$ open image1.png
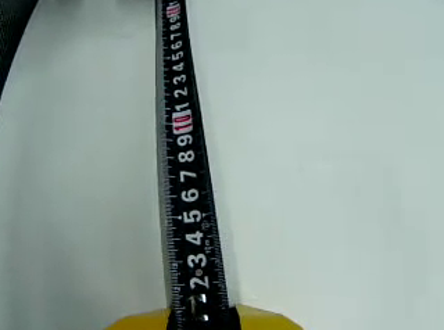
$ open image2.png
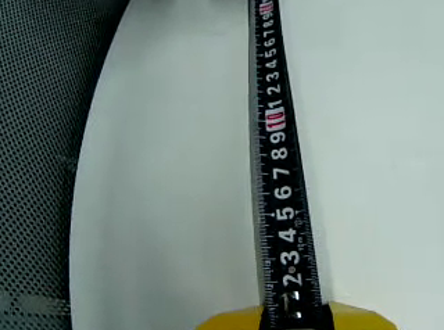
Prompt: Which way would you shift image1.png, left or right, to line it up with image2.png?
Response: Right

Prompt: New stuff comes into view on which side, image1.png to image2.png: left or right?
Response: Left

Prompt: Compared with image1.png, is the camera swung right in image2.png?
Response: No

